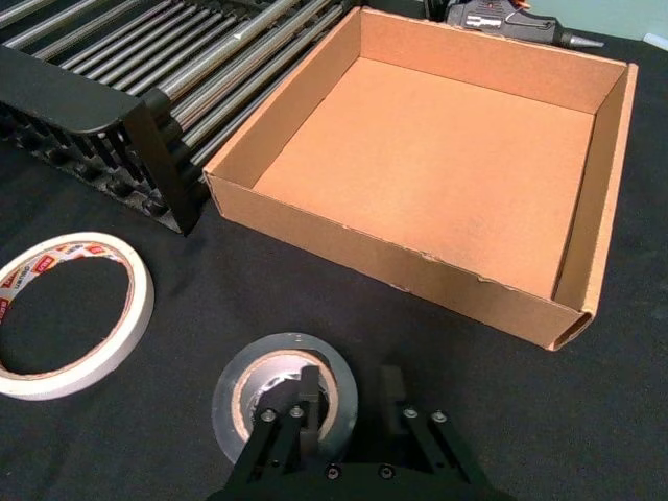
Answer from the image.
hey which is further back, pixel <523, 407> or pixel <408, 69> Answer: pixel <408, 69>
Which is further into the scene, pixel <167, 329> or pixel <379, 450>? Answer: pixel <167, 329>
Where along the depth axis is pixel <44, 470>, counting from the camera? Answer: 17.7 centimetres
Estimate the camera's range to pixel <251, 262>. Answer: 23.5 centimetres
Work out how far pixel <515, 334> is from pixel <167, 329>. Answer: 17.7 centimetres
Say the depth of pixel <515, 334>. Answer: 20.3 centimetres
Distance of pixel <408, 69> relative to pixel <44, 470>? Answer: 34.7 centimetres
